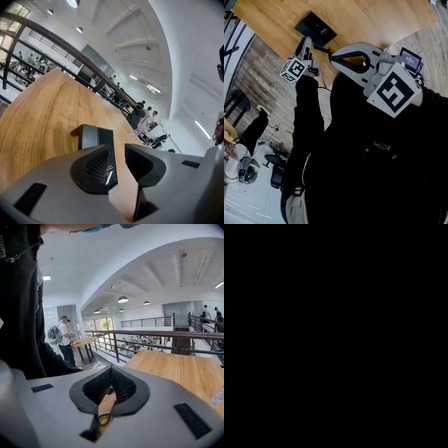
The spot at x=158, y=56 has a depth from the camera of 1.99 meters.
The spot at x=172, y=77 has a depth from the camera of 1.07 meters.
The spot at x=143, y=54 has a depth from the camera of 2.71 meters.
